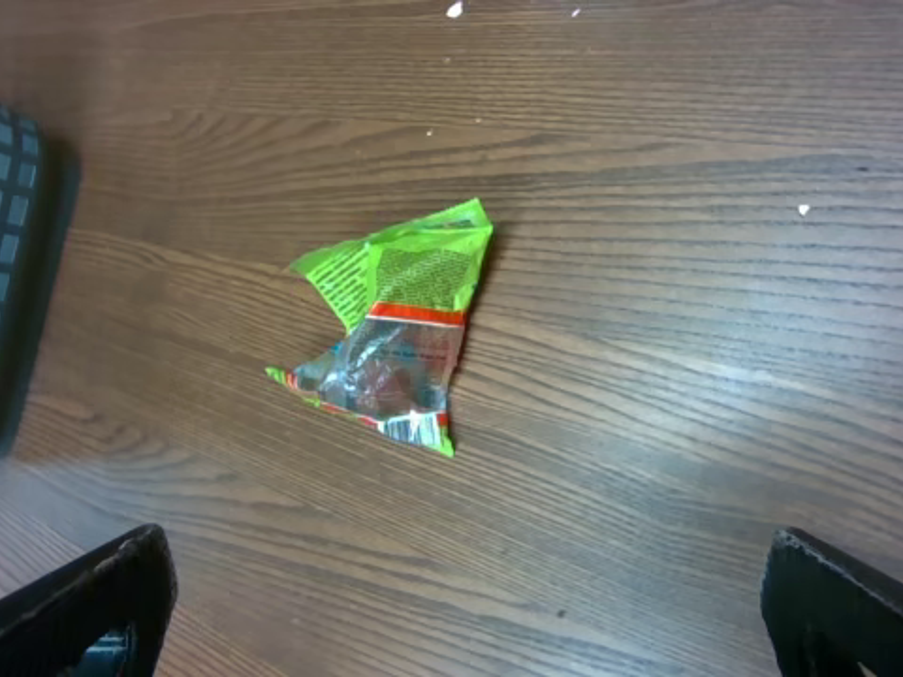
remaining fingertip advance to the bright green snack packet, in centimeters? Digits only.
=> 28.1
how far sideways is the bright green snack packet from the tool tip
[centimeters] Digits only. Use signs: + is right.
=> -4.6
